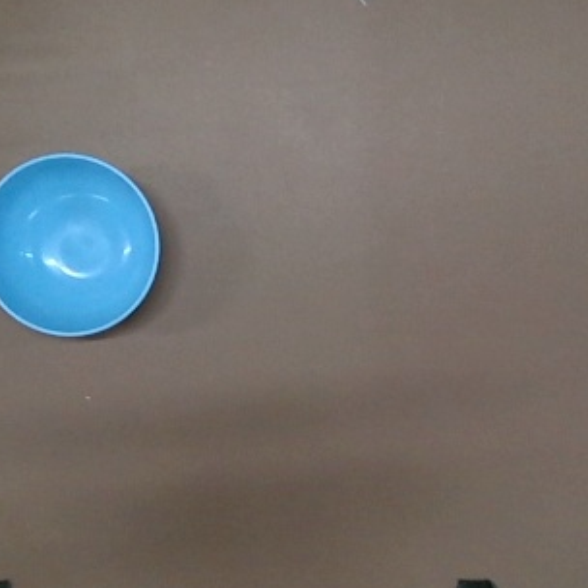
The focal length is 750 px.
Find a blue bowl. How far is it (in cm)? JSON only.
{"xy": [66, 223], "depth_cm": 58.7}
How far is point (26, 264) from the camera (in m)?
0.582
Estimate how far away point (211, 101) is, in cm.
59.4
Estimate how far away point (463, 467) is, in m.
0.632
